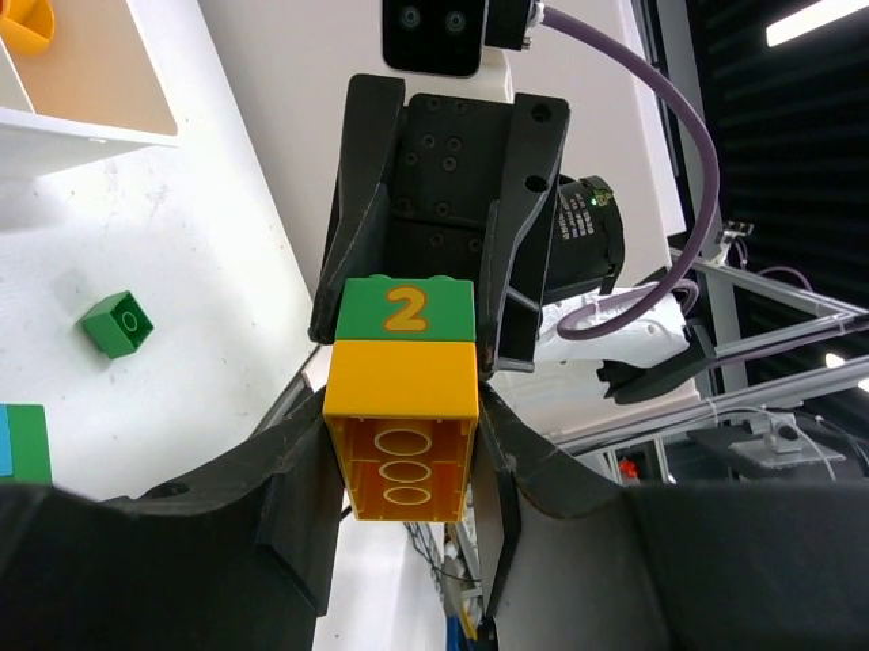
Tell me how wide the yellow brick at x=399, y=407 is. Use m. No need to be exact.
0.03 m
If I'm looking through this camera, how far away is the yellow brick at x=399, y=407, in m? No need to be exact.
0.11 m
The length of the small green brick at x=382, y=305 is what, in m? No need to be exact.
0.03 m
From this vantage point, how far off is the small green brick at x=382, y=305, in m? No need to be exact.
0.13 m
